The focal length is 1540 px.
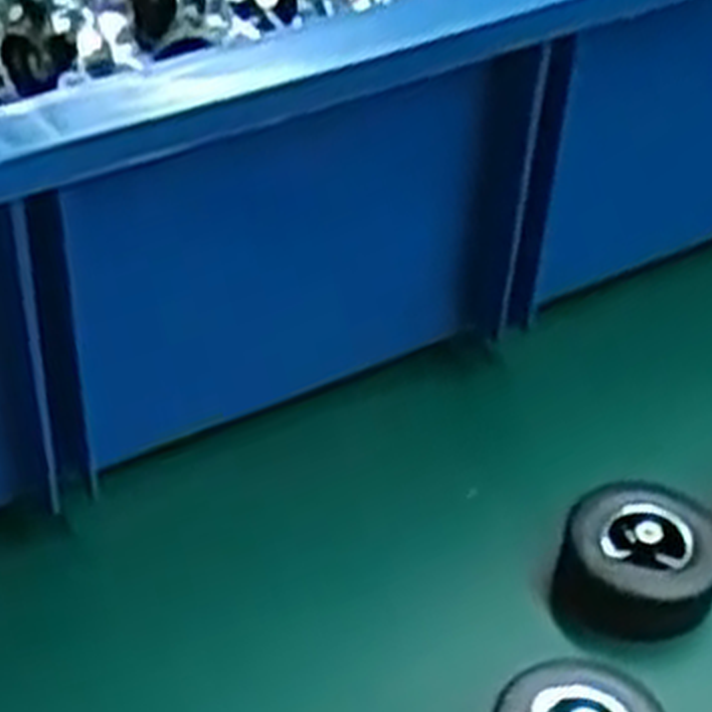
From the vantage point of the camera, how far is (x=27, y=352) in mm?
340

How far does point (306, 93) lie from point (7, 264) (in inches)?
2.82

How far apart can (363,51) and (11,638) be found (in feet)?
0.495

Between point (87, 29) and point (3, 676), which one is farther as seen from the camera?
point (87, 29)

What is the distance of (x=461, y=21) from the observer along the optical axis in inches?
13.57

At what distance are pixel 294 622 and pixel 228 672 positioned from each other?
0.021 meters

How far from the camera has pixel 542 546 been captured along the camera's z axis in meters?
0.379

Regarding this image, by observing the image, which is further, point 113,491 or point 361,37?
point 113,491

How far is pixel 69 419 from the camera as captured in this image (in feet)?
1.194

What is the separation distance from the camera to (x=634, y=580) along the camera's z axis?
357 millimetres

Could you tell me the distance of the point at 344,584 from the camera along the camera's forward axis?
1.198ft

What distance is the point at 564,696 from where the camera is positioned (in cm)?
32.6

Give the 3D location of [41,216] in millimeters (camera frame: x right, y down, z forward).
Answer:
(-63, -28, 311)

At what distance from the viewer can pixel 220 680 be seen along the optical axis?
1.120ft

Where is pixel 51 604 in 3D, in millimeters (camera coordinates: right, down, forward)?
(-71, 58, 354)

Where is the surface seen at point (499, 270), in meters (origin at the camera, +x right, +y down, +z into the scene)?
(0.039, -0.023, 0.417)

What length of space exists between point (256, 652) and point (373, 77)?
0.131 metres

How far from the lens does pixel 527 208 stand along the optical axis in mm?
401

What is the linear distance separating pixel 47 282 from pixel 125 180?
29mm

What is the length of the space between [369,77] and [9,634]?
14.7cm
